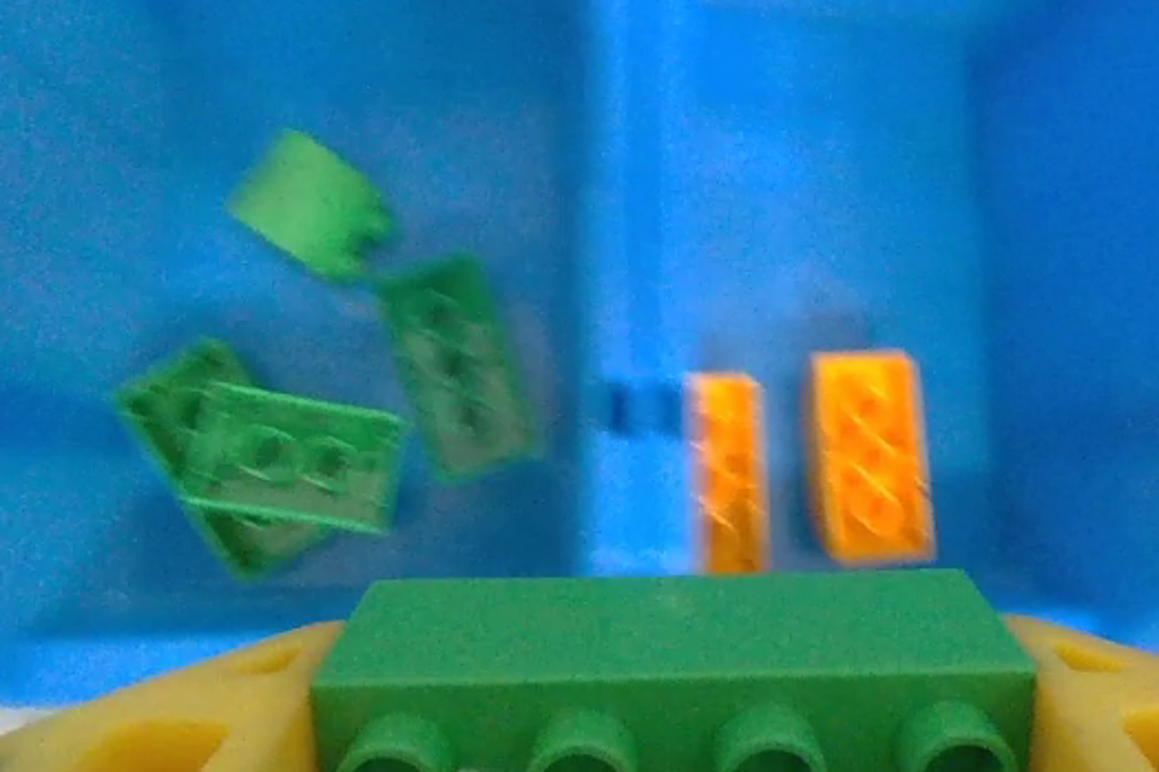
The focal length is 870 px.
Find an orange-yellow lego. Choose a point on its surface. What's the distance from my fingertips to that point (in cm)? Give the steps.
Where the fingertips would meet: at (668, 675), depth ≈ 9.3 cm
Orange-yellow lego: at (870, 436), depth ≈ 27.5 cm
Forward = object depth - fingertip depth = 27.5 - 9.3 = 18.2 cm
Right of the fingertips ≈ 6.6 cm
Down from the fingertips ≈ -0.7 cm
Distance = √(forward² + right² + down²) = √(18.2² + 6.6² + (-0.7)²) = 19.4 cm
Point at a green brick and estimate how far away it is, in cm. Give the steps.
Pixel: (706, 724)
Edges: (315, 724), (1029, 724)
Apparent size = 1029 - 315 = 714 px
True size ≈ 6.3 cm
Depth = focal length · true size / apparent size = 870 · 6.3 / 714 = 7.7 cm
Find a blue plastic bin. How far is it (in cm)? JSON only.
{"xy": [757, 91], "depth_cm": 31.3}
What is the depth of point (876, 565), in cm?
27.8
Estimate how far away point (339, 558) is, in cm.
26.4
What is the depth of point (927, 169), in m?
0.32
